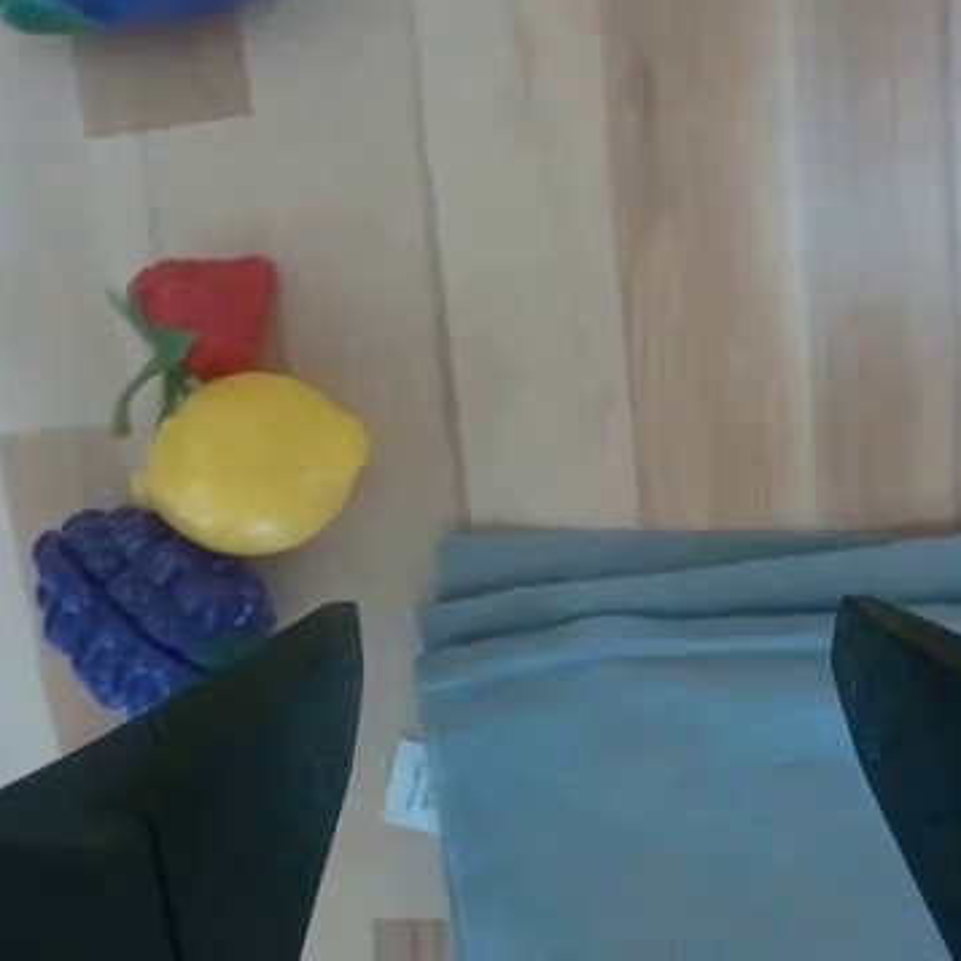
1. 7 centimetres: is the yellow lemon wider than that?
no
2. Estimate how far the yellow lemon at <259, 450> lies from the grey cloth at <666, 830> in the physical scene.
14 centimetres
